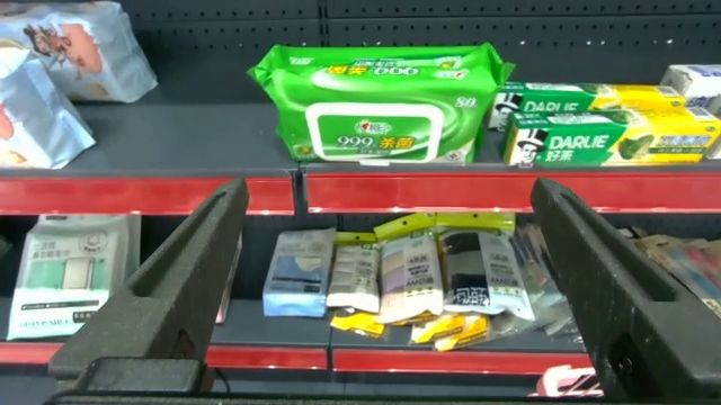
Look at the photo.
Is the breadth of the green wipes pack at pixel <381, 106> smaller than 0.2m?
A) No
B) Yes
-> B
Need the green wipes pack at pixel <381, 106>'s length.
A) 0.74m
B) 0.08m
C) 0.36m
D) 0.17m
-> D
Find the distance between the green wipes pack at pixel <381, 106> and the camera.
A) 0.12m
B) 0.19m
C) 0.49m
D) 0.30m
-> D
